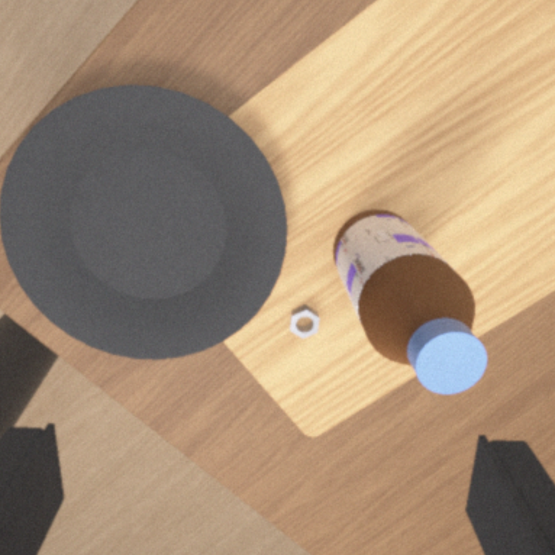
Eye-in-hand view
Input: Can you tell me which is farther away, the plate at column 142, row 222 or the bottle at column 409, row 300?
Output: Given the plate at column 142, row 222 and the bottle at column 409, row 300, the farther one from the lens is the plate.
Input: Tell me the distance from the viewpoint to the nut at column 303, row 329. Roughly is fine.
Output: The nut at column 303, row 329 sits 15 inches from the camera.
Input: Check if pixel column 48, row 384 is closer to camera than pixel column 536, row 452. Answer yes or no.
Output: No.
